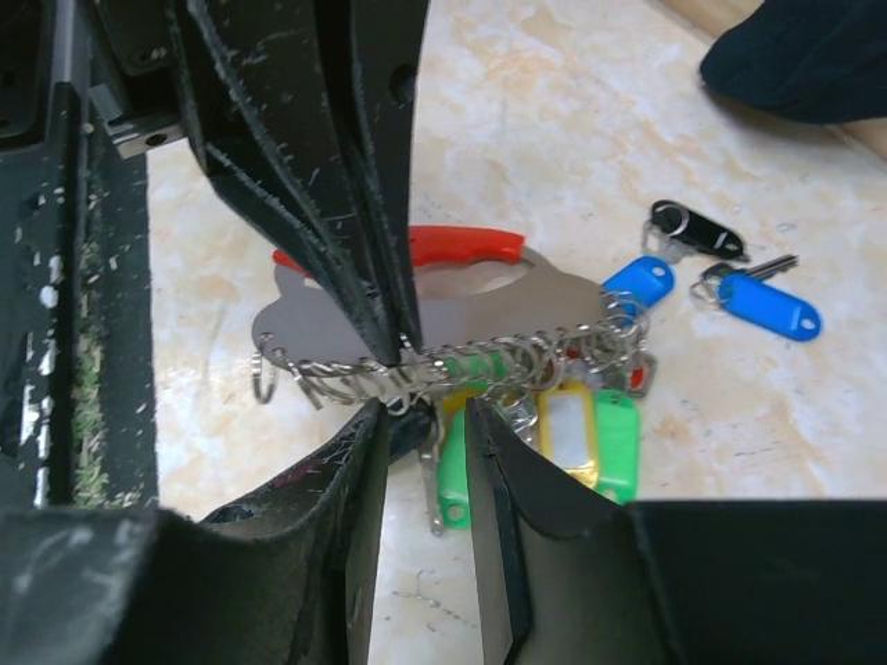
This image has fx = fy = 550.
To center on the blue tag at (750, 298), the arm must translate right.
To center on the green tag at (617, 416), the arm must translate right.
The along-axis distance from the fingertips to the blue tag at (750, 298) works out to nine centimetres.
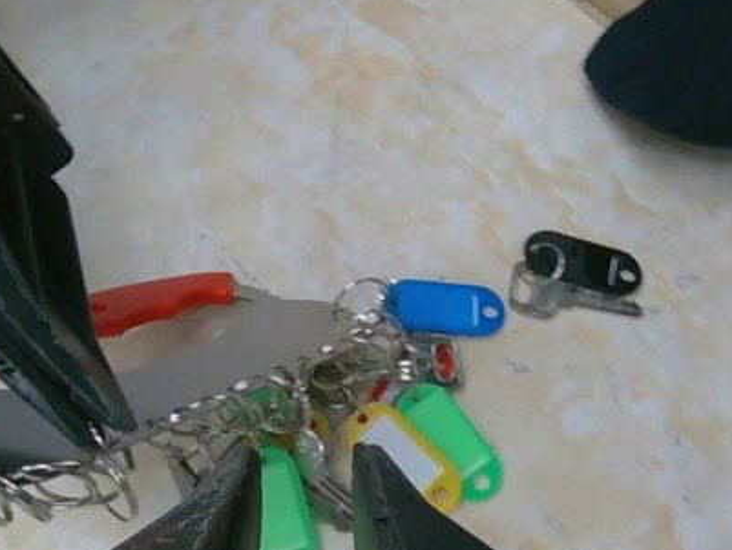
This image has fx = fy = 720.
To center on the blue tag at (428, 307), the arm must translate right.
To center on the black-tagged key at (597, 267), the arm must translate right.
The along-axis distance from the fingertips to the yellow tag at (378, 426) works out to seven centimetres.
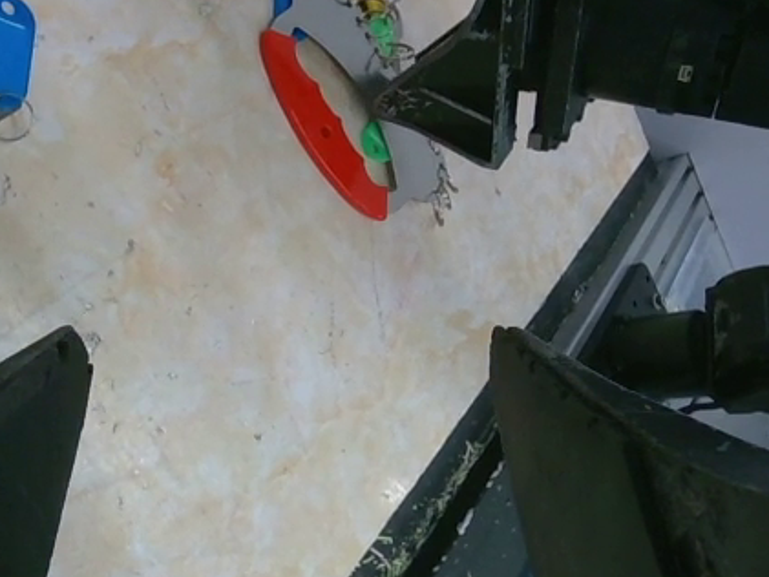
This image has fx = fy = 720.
To center on the blue tag at (6, 24), the arm must translate left.
The along-axis distance from the fingertips to the blue tag at (6, 24) works out to sixteen centimetres.
